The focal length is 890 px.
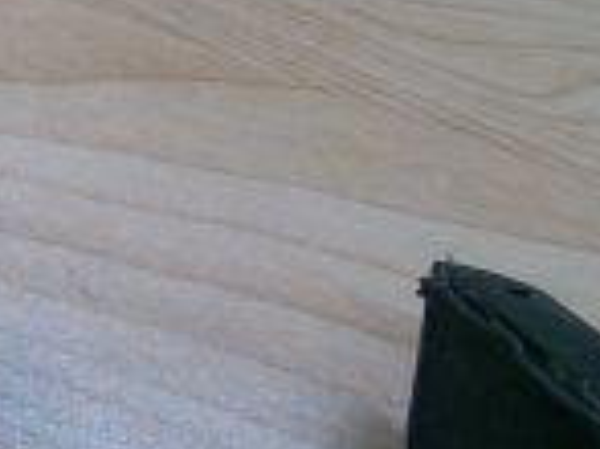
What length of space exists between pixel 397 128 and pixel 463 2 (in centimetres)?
3.8

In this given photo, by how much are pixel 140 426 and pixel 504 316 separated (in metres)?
0.046

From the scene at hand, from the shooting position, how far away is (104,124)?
0.450 ft

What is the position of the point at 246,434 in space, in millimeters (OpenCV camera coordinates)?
(-6, 25, 107)

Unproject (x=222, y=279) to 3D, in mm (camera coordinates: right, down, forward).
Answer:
(-11, 8, 122)

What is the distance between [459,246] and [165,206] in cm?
4.2

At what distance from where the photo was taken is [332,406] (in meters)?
0.112

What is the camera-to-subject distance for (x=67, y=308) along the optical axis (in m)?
0.114

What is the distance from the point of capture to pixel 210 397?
0.359 ft

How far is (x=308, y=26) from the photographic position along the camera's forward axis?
161 mm

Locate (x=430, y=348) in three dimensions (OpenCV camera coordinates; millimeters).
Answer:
(12, 12, 91)

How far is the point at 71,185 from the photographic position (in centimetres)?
12.8

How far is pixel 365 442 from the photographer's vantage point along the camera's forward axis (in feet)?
0.360

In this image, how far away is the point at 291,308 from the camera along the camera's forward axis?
12.1 cm

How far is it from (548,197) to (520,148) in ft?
0.033

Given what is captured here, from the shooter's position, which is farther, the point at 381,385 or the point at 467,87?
the point at 467,87

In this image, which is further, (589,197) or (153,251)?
(589,197)

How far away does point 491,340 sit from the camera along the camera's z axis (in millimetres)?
80

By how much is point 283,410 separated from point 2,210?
0.049 meters

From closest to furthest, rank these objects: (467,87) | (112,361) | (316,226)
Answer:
(112,361)
(316,226)
(467,87)

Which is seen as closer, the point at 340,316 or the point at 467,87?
the point at 340,316

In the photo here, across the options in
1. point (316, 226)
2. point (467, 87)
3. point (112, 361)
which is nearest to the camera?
point (112, 361)
